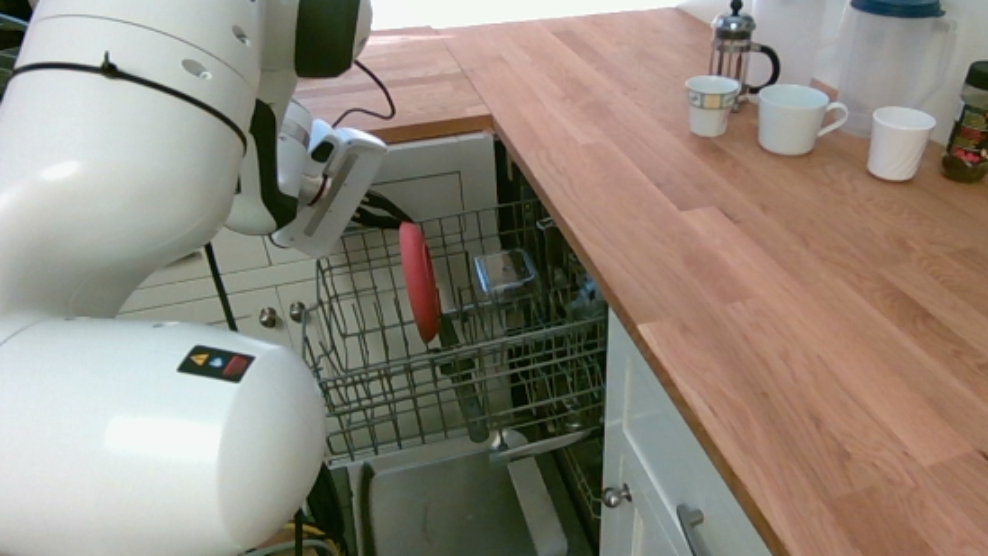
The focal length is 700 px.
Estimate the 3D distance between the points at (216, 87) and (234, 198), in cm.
16.5
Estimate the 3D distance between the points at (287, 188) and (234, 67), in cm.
20.9
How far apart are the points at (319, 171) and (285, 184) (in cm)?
13.7
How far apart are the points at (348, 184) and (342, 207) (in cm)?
3.8
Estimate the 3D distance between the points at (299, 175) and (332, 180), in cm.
14.2
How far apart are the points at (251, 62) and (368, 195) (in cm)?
40.3
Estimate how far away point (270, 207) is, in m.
0.81
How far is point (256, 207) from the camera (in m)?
0.80
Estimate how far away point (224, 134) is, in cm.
68.8
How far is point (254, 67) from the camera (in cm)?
66.2
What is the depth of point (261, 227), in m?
0.83
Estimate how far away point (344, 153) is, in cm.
99.1
